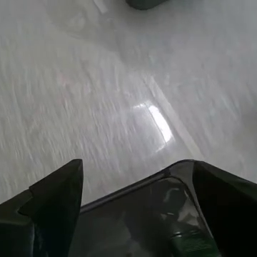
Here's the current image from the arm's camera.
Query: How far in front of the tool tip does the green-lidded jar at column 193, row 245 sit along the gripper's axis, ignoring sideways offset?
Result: About 8.2 centimetres along the axis.
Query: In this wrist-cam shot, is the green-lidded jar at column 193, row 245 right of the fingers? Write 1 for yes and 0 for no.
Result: 1
